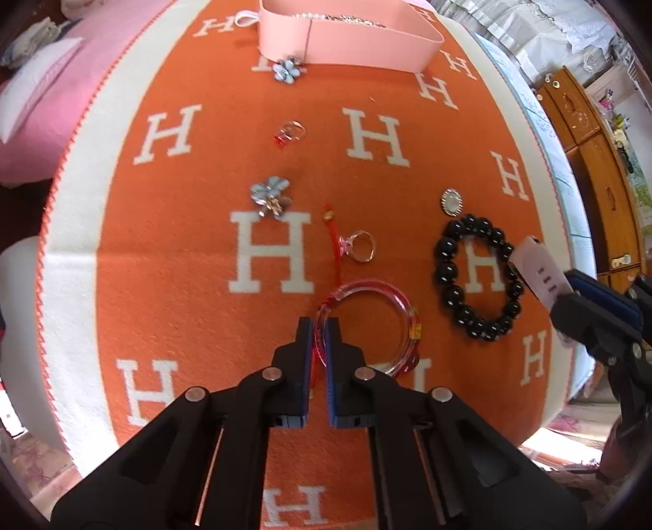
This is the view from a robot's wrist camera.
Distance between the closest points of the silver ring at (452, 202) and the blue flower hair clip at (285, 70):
0.138 m
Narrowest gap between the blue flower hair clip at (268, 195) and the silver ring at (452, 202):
0.103 m
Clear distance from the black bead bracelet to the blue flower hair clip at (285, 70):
0.151 m
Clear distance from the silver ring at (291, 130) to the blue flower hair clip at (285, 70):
0.041 m
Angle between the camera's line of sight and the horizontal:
76 deg
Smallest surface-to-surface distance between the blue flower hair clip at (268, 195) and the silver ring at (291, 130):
0.036 m
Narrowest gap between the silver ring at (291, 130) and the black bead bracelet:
0.108 m
